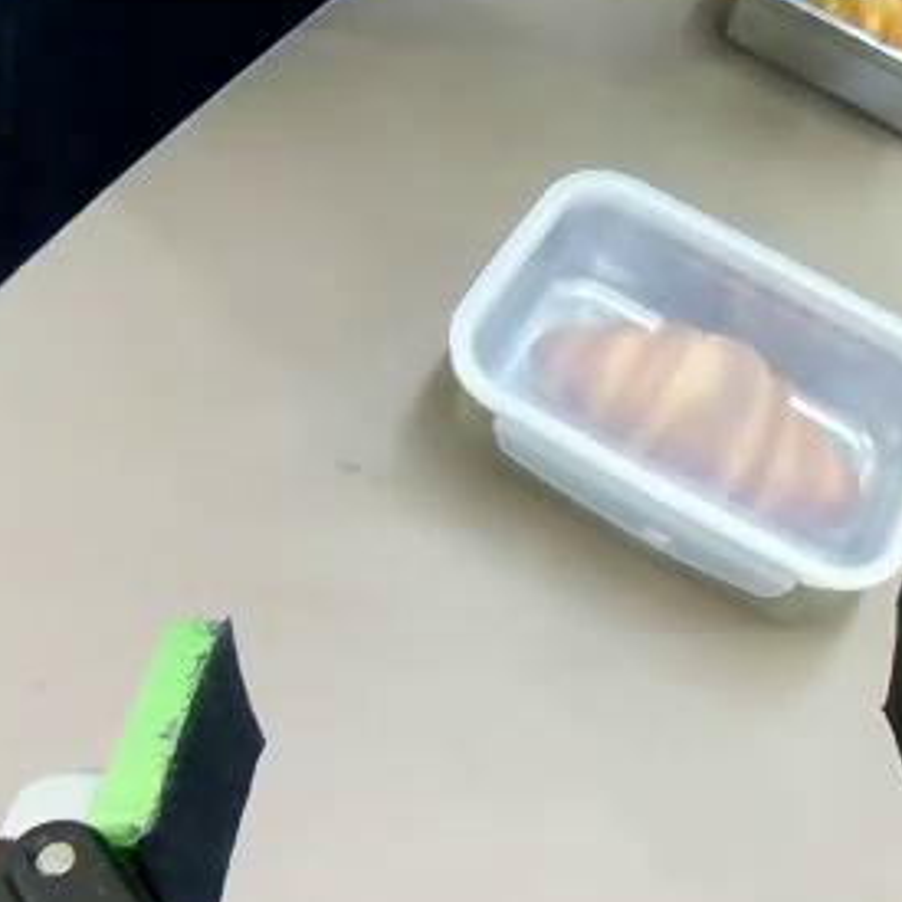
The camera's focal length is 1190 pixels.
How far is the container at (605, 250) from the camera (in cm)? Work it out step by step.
Real size ≈ 13.1 cm
Opposite edges: (628, 535), (779, 255)
Size in the image = √((779 − 628)² + (535 − 255)²) = 318 px
Depth = focal length × real size ÷ size in the image = 1190 × 13.1 ÷ 318 = 49.0 cm
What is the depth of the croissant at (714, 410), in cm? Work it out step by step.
Real size ≈ 14.0 cm
Opposite edges: (558, 330), (859, 485)
Size in the image = √((859 − 558)² + (485 − 330)²) = 339 px
Depth = focal length × real size ÷ size in the image = 1190 × 14.0 ÷ 339 = 49.1 cm
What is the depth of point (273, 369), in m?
0.477
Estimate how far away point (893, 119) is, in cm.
63.8
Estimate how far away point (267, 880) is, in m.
0.354
